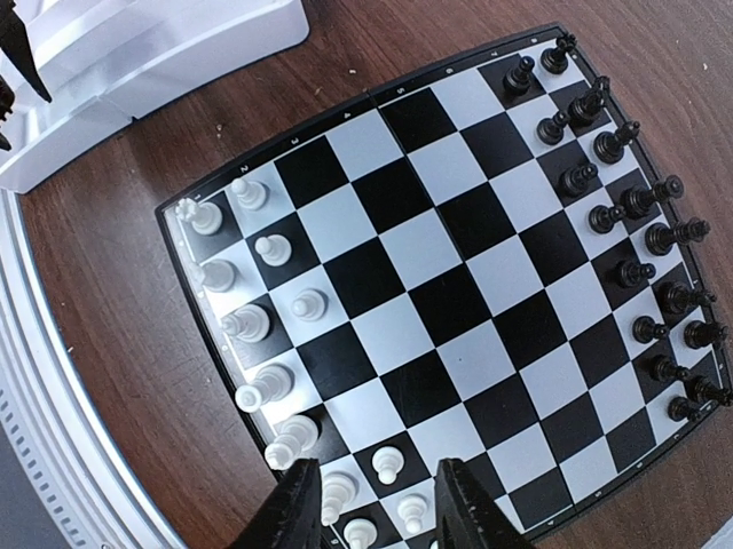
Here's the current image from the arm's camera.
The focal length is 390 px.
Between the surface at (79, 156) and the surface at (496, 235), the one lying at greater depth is the surface at (79, 156).
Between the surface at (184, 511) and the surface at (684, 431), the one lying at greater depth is the surface at (184, 511).
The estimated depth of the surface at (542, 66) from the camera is 0.196 m.
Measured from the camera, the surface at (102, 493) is 0.207 m away.
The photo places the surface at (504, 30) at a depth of 0.216 m.
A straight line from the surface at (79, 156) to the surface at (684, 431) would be 0.462 m long.
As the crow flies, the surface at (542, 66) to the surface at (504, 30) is 0.046 m.
